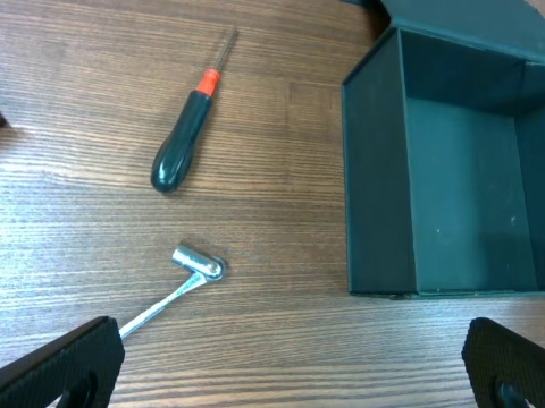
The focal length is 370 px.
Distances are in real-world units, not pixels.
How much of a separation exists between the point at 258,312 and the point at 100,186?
0.442ft

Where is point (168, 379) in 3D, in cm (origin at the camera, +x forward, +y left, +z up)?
(23.4, 6.5, -11.0)

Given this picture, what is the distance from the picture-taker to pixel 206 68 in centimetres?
28.5

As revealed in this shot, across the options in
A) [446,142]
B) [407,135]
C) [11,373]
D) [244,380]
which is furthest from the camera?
[446,142]

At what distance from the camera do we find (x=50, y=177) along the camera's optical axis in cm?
24.1

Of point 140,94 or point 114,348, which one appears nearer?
point 114,348

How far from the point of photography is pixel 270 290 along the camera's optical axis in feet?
0.86

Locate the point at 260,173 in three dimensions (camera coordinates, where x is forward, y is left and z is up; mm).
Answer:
(279, 9, 23)

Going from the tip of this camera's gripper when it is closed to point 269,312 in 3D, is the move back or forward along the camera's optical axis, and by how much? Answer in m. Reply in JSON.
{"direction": "forward", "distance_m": 0.164}

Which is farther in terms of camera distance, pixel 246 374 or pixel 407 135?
pixel 246 374

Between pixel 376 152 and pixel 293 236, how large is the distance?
8.6cm

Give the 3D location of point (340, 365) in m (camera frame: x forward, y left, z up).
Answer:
(0.264, -0.049, -0.118)

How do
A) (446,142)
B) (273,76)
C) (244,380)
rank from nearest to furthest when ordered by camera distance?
1. (244,380)
2. (273,76)
3. (446,142)

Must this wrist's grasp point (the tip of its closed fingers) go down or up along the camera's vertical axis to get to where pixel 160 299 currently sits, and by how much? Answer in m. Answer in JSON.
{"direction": "down", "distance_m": 0.028}

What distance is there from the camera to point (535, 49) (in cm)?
28.0

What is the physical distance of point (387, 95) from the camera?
0.25 m

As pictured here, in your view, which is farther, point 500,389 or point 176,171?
point 176,171

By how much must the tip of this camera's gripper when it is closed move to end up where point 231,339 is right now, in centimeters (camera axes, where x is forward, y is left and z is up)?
(15.4, 3.3, -5.7)

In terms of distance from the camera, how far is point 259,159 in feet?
0.92

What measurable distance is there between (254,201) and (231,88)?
0.09 m

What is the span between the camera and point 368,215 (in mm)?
260

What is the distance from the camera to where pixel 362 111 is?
280 mm

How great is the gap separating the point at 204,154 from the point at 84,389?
20.2 cm

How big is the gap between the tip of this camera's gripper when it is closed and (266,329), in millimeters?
170

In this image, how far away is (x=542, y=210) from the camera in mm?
326

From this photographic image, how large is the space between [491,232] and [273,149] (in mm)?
215

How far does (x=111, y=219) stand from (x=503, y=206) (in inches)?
13.21
